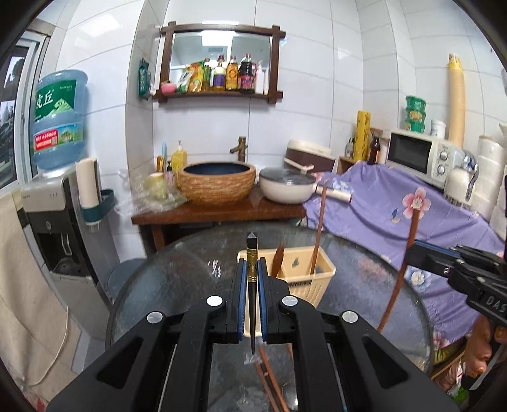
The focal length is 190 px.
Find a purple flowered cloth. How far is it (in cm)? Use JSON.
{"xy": [375, 221], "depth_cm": 77.8}
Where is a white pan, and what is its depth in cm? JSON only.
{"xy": [285, 186], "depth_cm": 84.2}
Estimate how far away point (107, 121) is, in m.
0.583
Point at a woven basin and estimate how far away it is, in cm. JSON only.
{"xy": [210, 182], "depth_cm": 77.7}
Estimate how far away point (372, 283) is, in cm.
43.6
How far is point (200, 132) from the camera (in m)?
1.069
